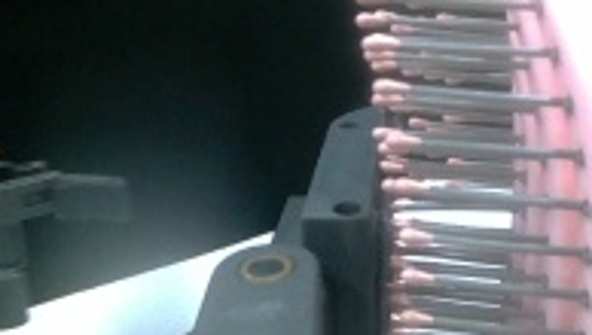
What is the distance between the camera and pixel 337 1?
144.7 centimetres

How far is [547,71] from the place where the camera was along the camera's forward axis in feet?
0.25

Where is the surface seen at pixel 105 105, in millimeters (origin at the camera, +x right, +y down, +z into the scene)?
(-343, -119, 1301)

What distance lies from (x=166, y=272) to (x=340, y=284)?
496 millimetres

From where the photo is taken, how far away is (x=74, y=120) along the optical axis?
1.29 metres

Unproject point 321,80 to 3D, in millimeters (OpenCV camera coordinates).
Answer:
(63, -195, 1485)

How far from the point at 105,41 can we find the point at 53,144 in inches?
8.19

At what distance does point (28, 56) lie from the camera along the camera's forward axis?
1225 millimetres

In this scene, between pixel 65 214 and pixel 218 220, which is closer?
pixel 65 214

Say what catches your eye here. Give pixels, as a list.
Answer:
- hairbrush [532,181]

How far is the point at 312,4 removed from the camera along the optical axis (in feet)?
4.67

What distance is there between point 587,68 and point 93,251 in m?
1.37

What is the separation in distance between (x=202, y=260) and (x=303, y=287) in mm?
506

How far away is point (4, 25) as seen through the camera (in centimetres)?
119.4

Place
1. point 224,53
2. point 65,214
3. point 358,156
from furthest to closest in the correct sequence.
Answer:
1. point 224,53
2. point 65,214
3. point 358,156

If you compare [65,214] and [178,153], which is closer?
[65,214]

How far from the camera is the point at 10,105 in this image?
4.059 ft

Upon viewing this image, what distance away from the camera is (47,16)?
121.7 centimetres
